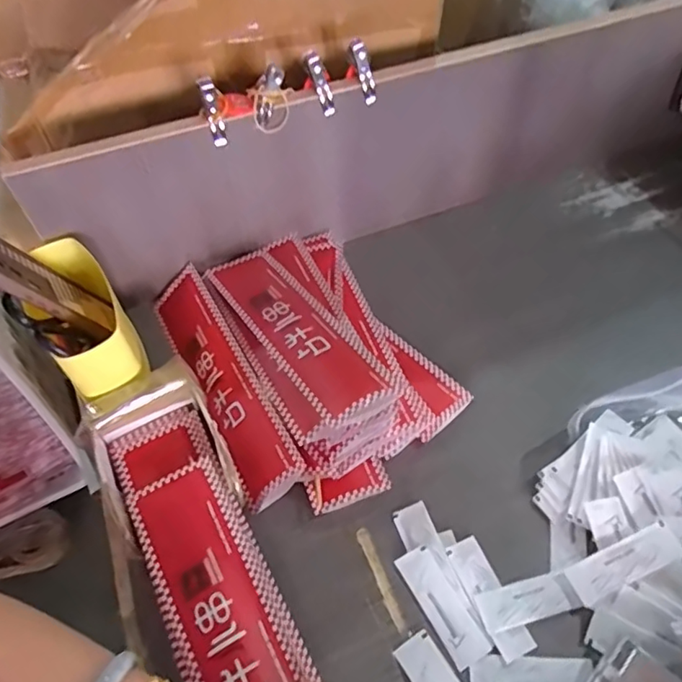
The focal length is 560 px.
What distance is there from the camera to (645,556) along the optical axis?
0.447m

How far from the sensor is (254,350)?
1.782 feet

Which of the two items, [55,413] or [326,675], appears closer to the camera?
[326,675]

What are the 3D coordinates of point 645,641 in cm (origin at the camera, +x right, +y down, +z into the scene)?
(23.3, 23.0, 42.7)

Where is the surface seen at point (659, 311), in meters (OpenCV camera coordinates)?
(0.360, -0.034, 0.632)

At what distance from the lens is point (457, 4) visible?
859 mm

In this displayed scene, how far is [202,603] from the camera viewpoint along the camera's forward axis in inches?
16.70

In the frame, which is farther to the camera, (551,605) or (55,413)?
(55,413)

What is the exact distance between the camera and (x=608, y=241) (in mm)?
693

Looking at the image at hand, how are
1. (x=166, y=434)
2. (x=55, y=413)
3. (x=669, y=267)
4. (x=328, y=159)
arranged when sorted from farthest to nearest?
(x=55, y=413) → (x=669, y=267) → (x=328, y=159) → (x=166, y=434)

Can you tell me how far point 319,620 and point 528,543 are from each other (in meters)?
0.189

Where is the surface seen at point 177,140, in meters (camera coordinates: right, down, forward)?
(-0.152, -0.187, 0.521)

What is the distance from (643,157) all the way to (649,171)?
0.026 metres

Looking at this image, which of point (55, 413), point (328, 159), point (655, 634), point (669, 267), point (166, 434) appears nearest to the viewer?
point (655, 634)

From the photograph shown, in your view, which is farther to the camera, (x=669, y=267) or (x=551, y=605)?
(x=669, y=267)

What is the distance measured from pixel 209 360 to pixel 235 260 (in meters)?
0.138

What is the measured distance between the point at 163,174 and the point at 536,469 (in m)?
0.453

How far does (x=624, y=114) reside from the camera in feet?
2.338

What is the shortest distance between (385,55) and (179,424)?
445 mm

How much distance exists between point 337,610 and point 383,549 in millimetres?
62

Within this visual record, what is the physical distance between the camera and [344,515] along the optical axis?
49.8cm

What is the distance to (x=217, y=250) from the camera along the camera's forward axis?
63.2 cm

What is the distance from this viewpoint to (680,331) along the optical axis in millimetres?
611
